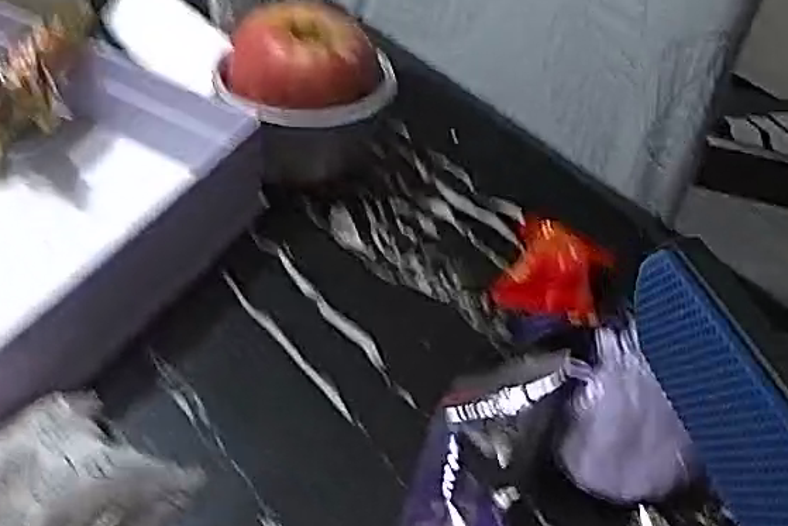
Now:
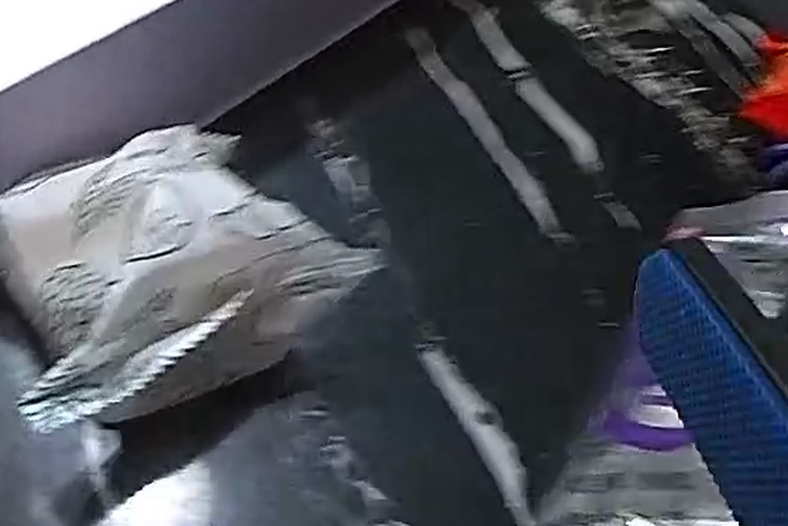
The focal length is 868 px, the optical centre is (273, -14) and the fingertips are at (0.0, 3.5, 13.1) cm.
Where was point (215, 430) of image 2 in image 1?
out of view
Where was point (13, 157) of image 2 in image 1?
out of view
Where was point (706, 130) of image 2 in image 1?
[475, 310]
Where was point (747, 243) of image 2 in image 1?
[481, 413]
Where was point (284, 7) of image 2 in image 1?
[125, 288]
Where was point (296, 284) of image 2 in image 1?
[151, 497]
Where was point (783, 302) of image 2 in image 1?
[510, 452]
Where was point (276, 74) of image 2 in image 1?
[129, 332]
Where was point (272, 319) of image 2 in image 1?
[141, 522]
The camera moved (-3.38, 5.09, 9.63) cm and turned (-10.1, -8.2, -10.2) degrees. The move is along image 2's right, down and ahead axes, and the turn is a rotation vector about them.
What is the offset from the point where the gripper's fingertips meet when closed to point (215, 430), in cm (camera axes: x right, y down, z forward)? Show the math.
In image 1: out of view, so can't triangulate
Estimated depth ≈ 20.0 cm
Right of the camera ≈ -1.5 cm
Down from the camera ≈ 11.3 cm
Offset = (right, down, depth) - fingertips = (-1.5, 11.3, 20.0) - (0.0, 3.5, 13.1) = (-1.5, 7.8, 6.9) cm
Between the fingers? no
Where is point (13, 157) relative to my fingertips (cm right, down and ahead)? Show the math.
In image 1: out of view, so can't triangulate
Estimated depth ≈ 22.3 cm
Right of the camera ≈ -7.0 cm
Down from the camera ≈ 4.6 cm
Offset = (right, down, depth) - fingertips = (-7.0, 4.6, 22.3) - (0.0, 3.5, 13.1) = (-7.0, 1.1, 9.2) cm
Between the fingers? no
